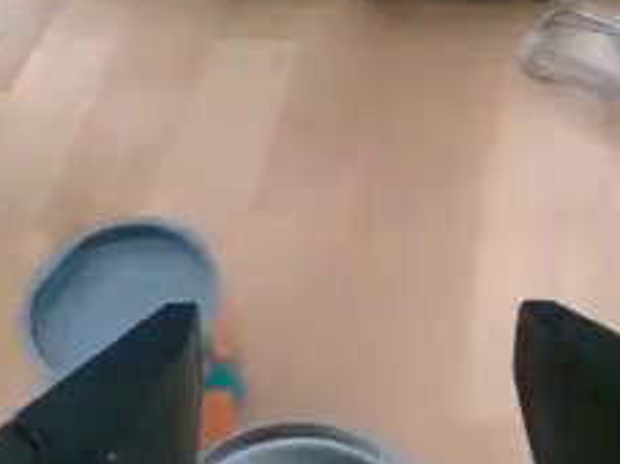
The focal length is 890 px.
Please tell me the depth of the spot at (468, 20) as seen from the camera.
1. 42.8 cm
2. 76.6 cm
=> 1
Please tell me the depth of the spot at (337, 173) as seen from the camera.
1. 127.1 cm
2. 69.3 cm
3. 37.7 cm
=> 3
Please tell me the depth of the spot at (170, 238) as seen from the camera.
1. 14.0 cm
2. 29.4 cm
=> 2
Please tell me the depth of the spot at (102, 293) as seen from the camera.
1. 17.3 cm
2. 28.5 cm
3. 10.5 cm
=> 2
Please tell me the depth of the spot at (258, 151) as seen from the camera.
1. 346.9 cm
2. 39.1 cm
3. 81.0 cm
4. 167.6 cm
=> 2
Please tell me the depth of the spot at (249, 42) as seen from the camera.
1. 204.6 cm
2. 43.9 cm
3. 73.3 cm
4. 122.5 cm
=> 2
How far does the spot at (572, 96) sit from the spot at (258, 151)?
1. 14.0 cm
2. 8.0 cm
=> 1
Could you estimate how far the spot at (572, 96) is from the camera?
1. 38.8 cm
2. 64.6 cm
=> 1
